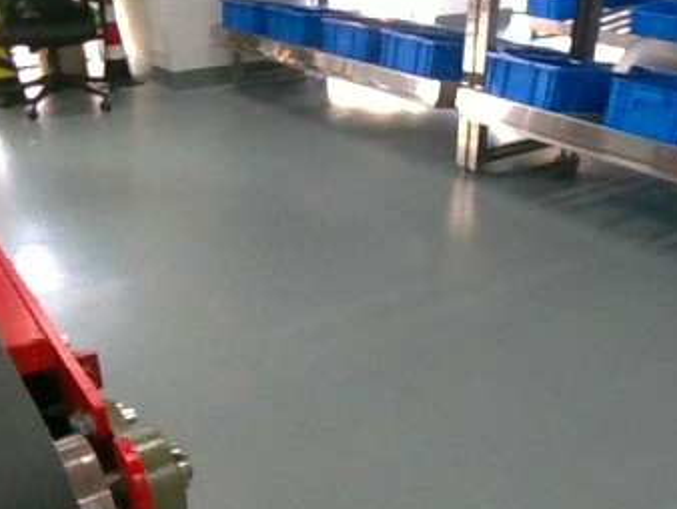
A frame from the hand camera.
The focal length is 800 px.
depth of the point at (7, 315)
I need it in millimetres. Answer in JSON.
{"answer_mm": 600}
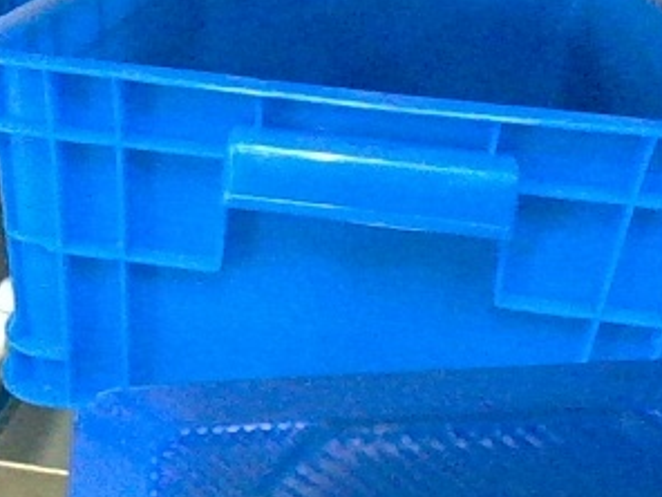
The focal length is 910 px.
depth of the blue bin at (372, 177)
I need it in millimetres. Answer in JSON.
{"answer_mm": 315}
